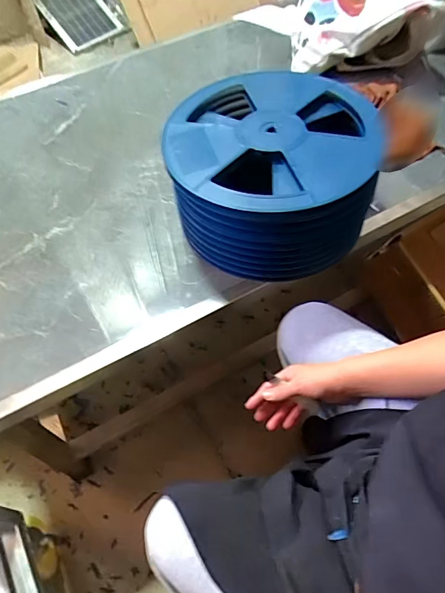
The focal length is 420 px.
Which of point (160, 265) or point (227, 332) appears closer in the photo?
point (160, 265)

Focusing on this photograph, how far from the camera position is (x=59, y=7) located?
173.4 centimetres

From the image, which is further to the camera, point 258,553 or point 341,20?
point 341,20

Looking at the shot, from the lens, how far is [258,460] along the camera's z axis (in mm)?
945

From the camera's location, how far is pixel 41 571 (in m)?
0.791

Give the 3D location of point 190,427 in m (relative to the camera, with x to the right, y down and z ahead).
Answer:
(-0.073, 0.300, 0.968)

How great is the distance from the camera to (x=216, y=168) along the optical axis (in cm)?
57.7

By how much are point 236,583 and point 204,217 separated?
17.68 inches

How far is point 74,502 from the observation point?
0.913 metres

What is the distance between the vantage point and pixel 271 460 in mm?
947

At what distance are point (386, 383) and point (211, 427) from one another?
52.1 cm

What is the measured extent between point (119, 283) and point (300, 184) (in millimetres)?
320

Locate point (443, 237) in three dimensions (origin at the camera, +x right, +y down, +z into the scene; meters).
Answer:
(0.545, -0.144, 1.047)

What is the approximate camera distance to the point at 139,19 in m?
1.676

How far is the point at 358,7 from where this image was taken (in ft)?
2.785

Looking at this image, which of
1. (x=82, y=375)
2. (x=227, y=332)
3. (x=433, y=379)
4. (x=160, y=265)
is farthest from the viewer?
(x=227, y=332)

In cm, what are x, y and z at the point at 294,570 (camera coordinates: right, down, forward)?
(7.8, 29.7, 46.0)

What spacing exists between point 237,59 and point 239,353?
70.9 cm

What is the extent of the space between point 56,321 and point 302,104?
19.56 inches

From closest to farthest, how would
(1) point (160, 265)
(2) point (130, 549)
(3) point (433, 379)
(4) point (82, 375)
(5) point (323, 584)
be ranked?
(5) point (323, 584), (3) point (433, 379), (4) point (82, 375), (1) point (160, 265), (2) point (130, 549)

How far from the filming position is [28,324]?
25.59 inches

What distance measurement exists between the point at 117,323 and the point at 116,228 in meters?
0.190

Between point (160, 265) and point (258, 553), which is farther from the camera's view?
point (160, 265)
